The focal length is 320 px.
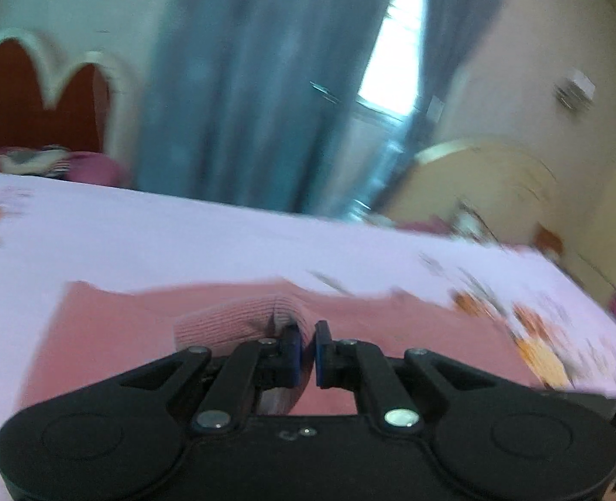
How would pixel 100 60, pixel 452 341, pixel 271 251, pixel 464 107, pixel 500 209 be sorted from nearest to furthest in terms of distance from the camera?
1. pixel 452 341
2. pixel 271 251
3. pixel 100 60
4. pixel 464 107
5. pixel 500 209

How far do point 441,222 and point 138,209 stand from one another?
1477mm

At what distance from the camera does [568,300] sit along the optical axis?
1.902ft

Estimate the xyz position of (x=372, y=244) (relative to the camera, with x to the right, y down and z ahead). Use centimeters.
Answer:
(11.2, -1.1, 54.7)

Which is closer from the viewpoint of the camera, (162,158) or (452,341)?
(452,341)

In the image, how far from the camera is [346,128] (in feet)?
4.053

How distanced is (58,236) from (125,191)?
180 mm

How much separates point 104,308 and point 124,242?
133 millimetres

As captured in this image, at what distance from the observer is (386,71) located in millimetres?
1199

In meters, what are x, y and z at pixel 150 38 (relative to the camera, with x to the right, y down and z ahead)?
(-0.627, -0.847, 0.948)

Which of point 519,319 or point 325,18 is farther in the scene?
point 325,18

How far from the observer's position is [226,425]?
0.188ft

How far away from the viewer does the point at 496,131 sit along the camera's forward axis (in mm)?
1378

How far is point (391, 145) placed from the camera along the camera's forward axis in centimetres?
139.8

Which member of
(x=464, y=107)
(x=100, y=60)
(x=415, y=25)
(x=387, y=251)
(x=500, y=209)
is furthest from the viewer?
(x=500, y=209)

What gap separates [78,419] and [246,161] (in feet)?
4.218

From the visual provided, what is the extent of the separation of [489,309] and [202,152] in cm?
113.5

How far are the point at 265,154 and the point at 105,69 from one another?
80.3 centimetres

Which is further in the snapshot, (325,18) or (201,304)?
(325,18)

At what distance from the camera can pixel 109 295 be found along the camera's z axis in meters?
0.259

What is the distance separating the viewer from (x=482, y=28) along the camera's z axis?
106.0 centimetres

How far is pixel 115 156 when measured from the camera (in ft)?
3.730

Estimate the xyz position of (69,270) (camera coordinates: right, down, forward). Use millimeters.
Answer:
(-260, 21, 276)
